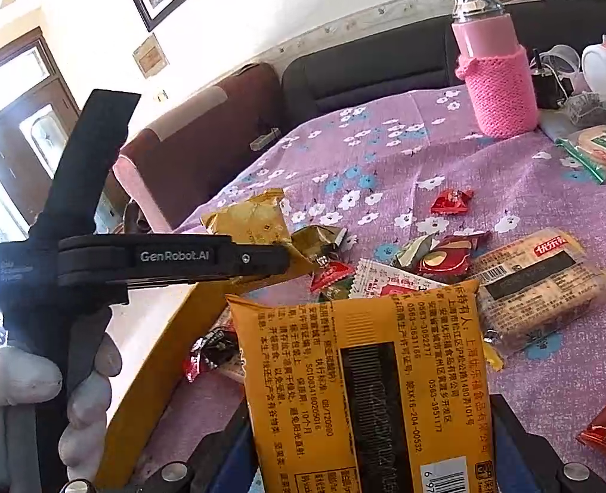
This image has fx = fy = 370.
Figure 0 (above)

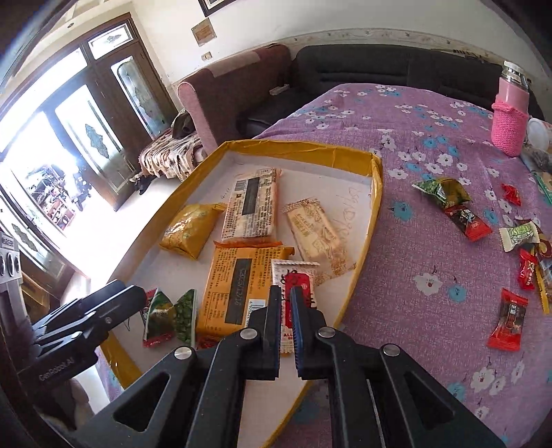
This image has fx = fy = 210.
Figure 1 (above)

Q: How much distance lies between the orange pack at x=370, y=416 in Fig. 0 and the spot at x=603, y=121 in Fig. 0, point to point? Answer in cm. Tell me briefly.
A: Around 40.7 cm, point to point.
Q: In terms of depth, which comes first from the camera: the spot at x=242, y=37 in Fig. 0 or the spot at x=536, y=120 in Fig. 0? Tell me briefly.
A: The spot at x=536, y=120 in Fig. 0 sits closer.
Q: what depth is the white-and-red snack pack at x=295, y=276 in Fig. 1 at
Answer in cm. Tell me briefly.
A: Approximately 15.7 cm.
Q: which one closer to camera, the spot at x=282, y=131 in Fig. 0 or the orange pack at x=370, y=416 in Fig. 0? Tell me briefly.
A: the orange pack at x=370, y=416 in Fig. 0
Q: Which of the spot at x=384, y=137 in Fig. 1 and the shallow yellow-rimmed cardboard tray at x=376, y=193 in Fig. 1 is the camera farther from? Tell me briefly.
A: the spot at x=384, y=137 in Fig. 1
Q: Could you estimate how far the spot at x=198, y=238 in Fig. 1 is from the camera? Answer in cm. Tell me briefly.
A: 21.7 cm, roughly.
